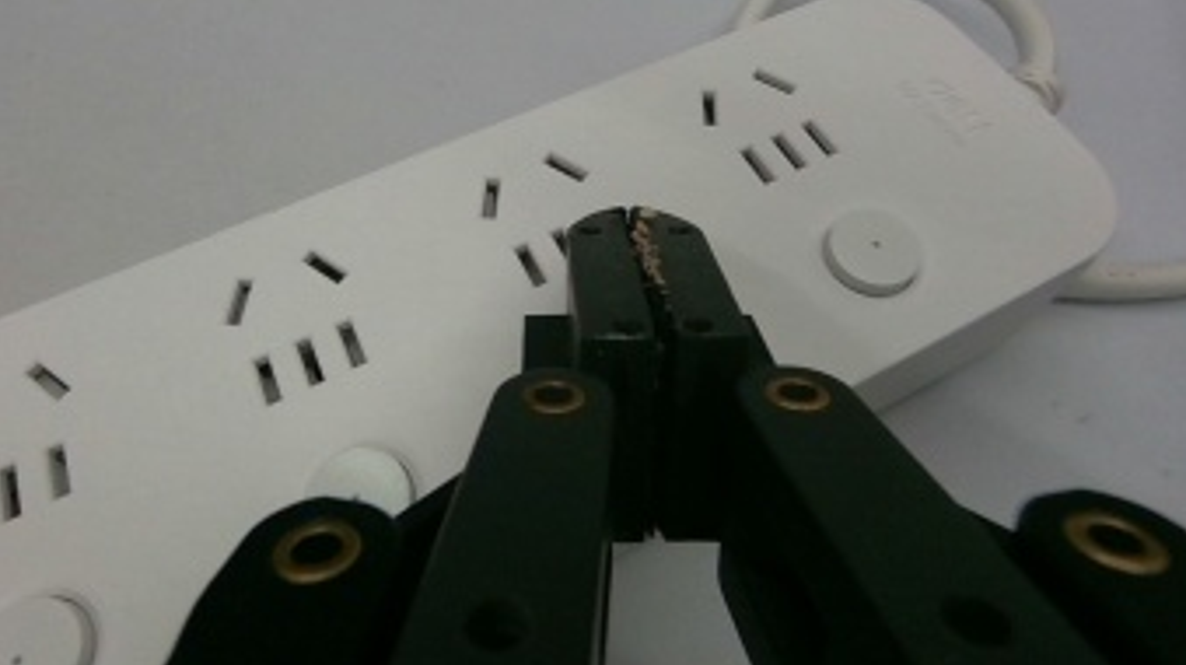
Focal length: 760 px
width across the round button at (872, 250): 0.014 meters.
